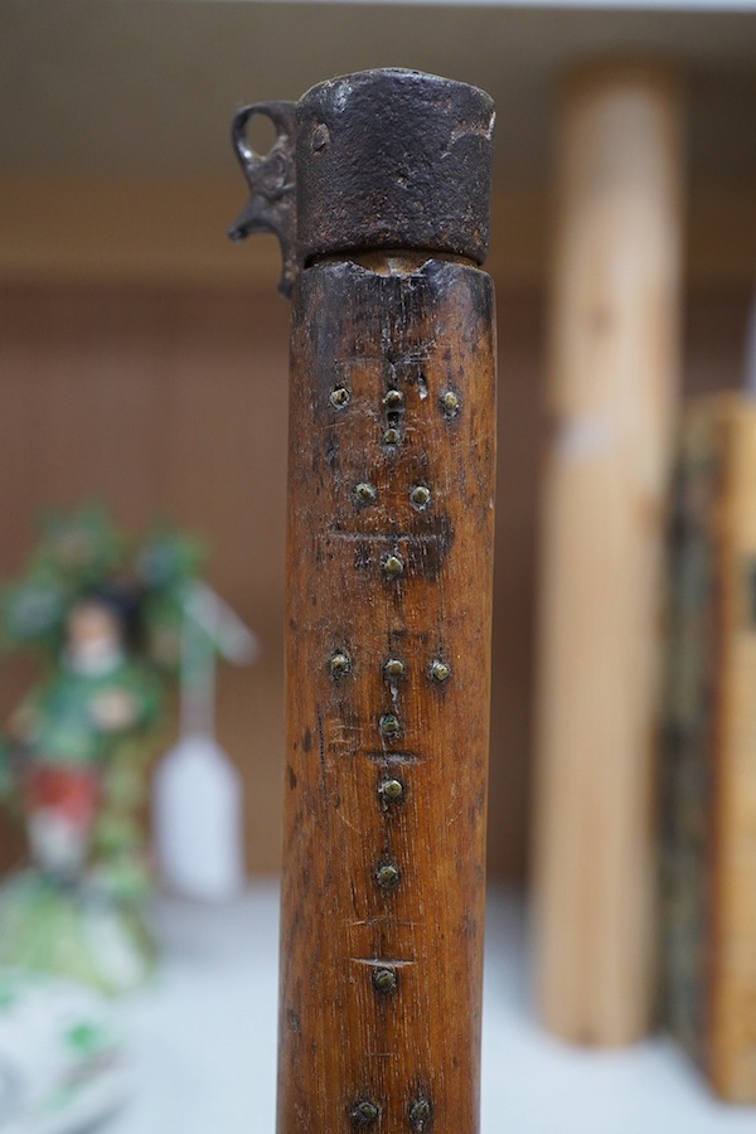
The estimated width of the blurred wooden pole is 1.1 in.
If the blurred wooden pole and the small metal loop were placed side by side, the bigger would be the blurred wooden pole.
